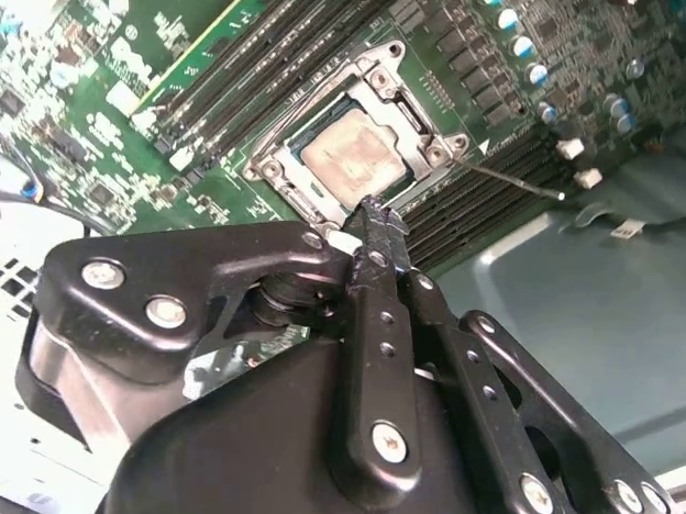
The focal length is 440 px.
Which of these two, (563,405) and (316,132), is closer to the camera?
(563,405)

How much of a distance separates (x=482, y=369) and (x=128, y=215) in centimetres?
22.3

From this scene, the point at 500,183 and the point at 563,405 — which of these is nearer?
the point at 563,405

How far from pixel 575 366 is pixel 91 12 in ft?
0.842

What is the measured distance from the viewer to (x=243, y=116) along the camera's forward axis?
0.705 feet

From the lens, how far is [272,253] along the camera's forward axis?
10.0 cm

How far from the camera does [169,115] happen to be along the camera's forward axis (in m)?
0.210

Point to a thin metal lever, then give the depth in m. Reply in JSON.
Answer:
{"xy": [510, 179], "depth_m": 0.225}

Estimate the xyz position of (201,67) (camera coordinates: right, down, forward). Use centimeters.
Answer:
(-6.3, -8.4, 19.2)

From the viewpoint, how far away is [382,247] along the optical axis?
0.437 feet

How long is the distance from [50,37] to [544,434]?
0.818 ft

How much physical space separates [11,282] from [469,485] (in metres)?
0.292

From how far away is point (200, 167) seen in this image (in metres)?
0.213

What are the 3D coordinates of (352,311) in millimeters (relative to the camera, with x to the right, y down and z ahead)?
(2, 12, 94)

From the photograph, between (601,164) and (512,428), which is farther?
(601,164)

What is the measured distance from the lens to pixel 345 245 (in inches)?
5.09

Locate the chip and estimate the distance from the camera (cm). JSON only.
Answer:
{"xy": [351, 157], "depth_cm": 21.7}

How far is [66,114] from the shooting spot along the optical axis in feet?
0.710

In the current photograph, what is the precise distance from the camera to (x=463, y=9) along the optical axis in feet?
0.616
